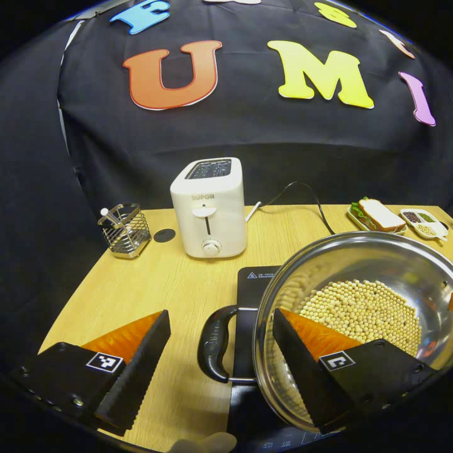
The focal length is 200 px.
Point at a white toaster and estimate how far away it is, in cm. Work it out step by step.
Pixel: (208, 184)
Edges: (174, 211), (243, 205)
Size in pixels = sqrt((243 - 174)^2 + (211 - 205)^2) = 69 px
Physical size ≈ 10.9 cm
Depth = focal length * physical size / size in pixels = 200 * 10.9 / 69 = 31.6 cm
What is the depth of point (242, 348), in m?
0.169
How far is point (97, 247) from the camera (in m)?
0.617
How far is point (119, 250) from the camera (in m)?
0.349
